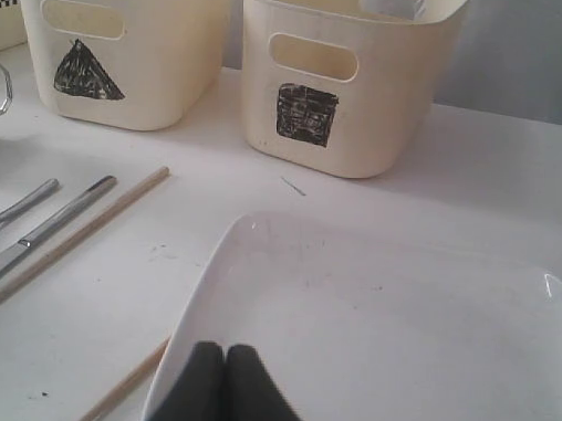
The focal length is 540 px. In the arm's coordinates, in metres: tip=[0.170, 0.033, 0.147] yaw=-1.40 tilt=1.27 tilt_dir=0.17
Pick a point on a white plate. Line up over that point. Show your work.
White plate: at (392, 325)
Spot straight below the gripper: below the image
Gap right in the image ≈ 0.115 m
Gap up in the image ≈ 0.174 m
Image right, in the arm's axes = (cos(yaw), sin(yaw)) = (cos(-1.40), sin(-1.40)) = (0.170, -0.985)
Image up, in the arm's axes = (-sin(yaw), cos(yaw)) = (0.985, 0.170)
Move = gap right × image right + gap up × image up = 0.115 × (0.170, -0.985) + 0.174 × (0.985, 0.170) = (0.191, -0.084) m
Goal = tip + move = (0.170, 0.033) + (0.191, -0.084) = (0.361, -0.051) m
Length of the move = √(0.191² + (-0.084)²) = 0.209 m
Lined up already (within 0.02 m)? 0.209 ≥ 0.02, so no
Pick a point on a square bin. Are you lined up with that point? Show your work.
Square bin: at (336, 82)
Spot straight below the gripper: below the image
Gap right in the image ≈ 0.098 m
Gap up in the image ≈ 0.369 m
Image right, in the arm's axes = (cos(yaw), sin(yaw)) = (cos(-1.40), sin(-1.40)) = (0.170, -0.985)
Image up, in the arm's axes = (-sin(yaw), cos(yaw)) = (0.985, 0.170)
Move = gap right × image right + gap up × image up = 0.098 × (0.170, -0.985) + 0.369 × (0.985, 0.170) = (0.380, -0.034) m
Goal = tip + move = (0.170, 0.033) + (0.380, -0.034) = (0.550, -0.001) m
Length of the move = √(0.380² + (-0.034)²) = 0.382 m
Lined up (within 0.02 m)? 0.382 ≥ 0.02, so no
